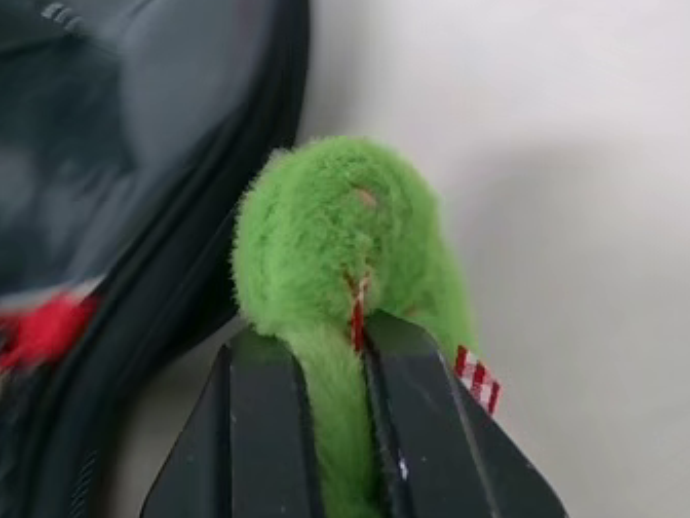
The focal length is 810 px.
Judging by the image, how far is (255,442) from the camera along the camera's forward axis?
0.069 m

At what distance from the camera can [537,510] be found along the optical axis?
0.068m

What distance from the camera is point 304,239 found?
0.095 metres

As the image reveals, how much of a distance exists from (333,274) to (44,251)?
8.2 centimetres

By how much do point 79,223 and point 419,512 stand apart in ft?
0.350

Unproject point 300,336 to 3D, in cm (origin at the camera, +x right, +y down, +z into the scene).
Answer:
(-0.5, 0.8, 8.7)

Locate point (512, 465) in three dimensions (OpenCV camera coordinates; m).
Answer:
(0.014, 0.018, 0.071)

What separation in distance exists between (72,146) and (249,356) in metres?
0.099

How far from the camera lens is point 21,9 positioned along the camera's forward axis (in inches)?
6.44

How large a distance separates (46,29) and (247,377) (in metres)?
0.122

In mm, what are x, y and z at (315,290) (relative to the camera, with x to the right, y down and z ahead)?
(-4, 4, 92)

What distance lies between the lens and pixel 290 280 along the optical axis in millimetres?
93

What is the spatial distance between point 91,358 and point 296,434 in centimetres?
7.5

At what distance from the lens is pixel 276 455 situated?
68 mm

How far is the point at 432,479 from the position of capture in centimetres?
6.8

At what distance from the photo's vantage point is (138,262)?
5.33 inches

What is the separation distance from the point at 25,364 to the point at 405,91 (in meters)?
0.090

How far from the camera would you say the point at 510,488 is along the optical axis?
2.70 inches

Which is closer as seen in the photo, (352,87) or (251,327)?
(251,327)
